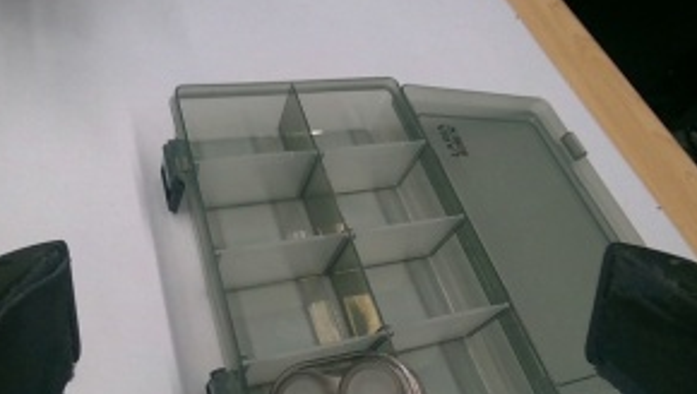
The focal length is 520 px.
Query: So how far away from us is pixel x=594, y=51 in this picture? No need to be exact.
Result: 51 cm
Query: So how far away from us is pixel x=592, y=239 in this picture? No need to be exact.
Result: 34 cm
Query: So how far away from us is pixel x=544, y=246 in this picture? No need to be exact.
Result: 32 cm
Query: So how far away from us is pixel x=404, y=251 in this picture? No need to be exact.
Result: 28 cm
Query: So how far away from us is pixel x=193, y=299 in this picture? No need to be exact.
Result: 24 cm
